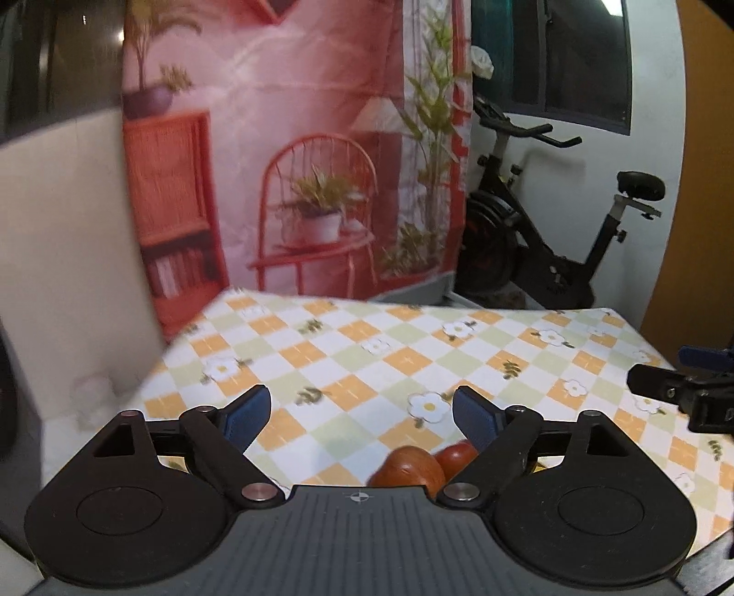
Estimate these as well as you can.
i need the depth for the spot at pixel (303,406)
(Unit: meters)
0.419 m.
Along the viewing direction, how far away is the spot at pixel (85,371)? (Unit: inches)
37.1 in.
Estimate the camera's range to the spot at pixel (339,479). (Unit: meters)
0.324 m.
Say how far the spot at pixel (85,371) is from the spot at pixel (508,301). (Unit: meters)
1.863 m.
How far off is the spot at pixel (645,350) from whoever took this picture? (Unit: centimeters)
50.4 cm.
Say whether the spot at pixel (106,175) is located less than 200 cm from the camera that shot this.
Yes.
